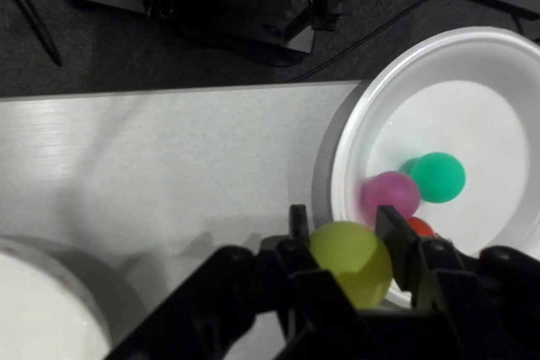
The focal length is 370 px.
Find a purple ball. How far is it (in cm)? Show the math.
Position in the image: (389, 189)
Edges: (360, 201), (419, 191)
Span in the image = sqrt((419 - 360)^2 + (201 - 191)^2) = 60 px
Actual span: about 4.3 cm
Depth = focal length * actual span / span in the image = 370 * 4.3 / 60 = 26.5 cm
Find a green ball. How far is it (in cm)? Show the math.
Position in the image: (436, 173)
Edges: (426, 154), (451, 199)
Span in the image = sqrt((451 - 426)^2 + (199 - 154)^2) = 51 px
Actual span: about 3.9 cm
Depth = focal length * actual span / span in the image = 370 * 3.9 / 51 = 28.3 cm
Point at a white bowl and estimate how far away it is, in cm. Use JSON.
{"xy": [472, 98], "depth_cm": 30.2}
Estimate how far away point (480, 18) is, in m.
1.16
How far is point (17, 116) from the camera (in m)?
0.24
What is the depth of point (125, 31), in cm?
96.2
